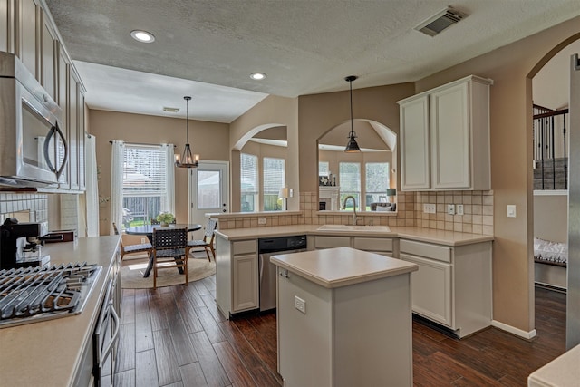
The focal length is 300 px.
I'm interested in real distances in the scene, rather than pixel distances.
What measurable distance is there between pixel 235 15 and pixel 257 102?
10.5 feet

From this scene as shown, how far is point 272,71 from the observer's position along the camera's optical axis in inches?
133

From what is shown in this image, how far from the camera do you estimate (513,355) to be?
241 centimetres

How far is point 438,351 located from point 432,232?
1173 mm

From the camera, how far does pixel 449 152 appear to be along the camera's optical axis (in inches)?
118

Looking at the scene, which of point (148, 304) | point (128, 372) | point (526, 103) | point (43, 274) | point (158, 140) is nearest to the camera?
point (43, 274)

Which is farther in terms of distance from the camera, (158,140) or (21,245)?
(158,140)

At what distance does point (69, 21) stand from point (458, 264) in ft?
12.4

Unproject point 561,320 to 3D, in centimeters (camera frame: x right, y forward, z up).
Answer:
(270, 296, -126)

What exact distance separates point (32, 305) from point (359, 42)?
115 inches

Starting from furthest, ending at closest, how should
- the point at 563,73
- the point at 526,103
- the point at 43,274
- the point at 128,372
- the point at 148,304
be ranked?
the point at 563,73 > the point at 148,304 > the point at 526,103 > the point at 128,372 > the point at 43,274

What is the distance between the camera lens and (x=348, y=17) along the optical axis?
2.35 meters

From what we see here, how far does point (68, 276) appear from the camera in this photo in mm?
1569

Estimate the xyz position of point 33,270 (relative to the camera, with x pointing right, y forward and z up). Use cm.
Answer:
(-146, 171, -44)

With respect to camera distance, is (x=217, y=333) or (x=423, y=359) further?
(x=217, y=333)

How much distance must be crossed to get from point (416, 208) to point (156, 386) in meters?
3.22

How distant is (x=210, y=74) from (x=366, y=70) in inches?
70.3

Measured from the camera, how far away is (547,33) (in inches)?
100

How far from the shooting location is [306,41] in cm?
270

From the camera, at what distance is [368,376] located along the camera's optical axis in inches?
66.6

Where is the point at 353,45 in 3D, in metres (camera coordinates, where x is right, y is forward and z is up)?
(0.60, 2.80, 1.39)

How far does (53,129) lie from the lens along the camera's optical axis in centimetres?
144
